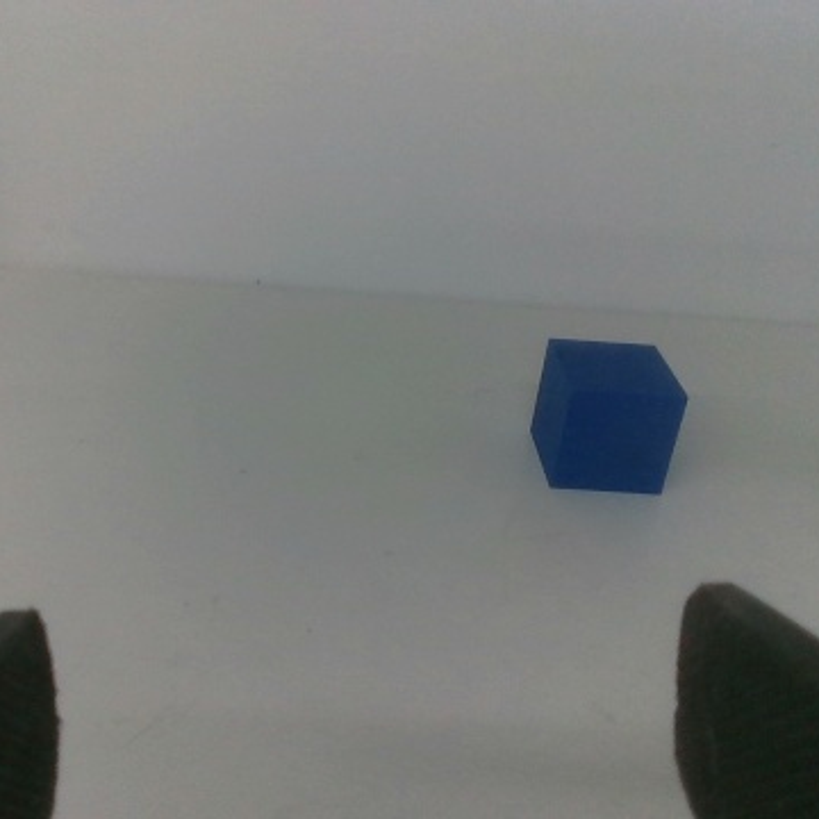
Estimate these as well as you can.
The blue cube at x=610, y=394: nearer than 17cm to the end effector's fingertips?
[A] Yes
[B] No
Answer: [B]
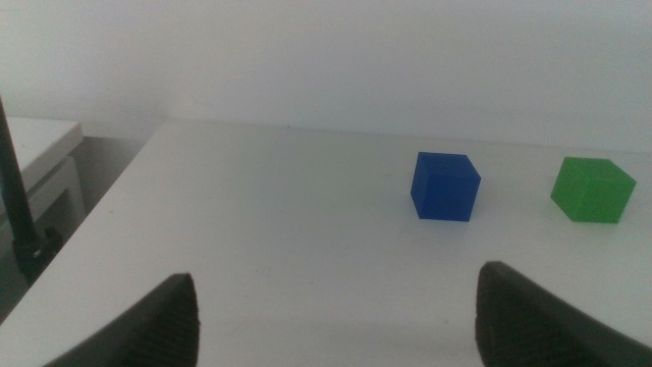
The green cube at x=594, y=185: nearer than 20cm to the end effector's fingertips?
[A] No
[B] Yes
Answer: [A]
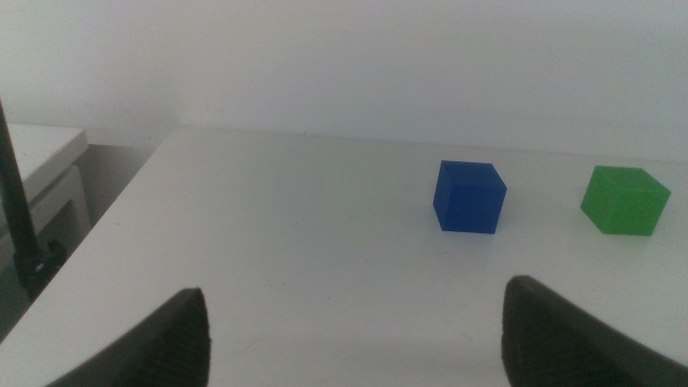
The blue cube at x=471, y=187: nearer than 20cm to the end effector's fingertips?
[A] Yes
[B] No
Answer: [B]
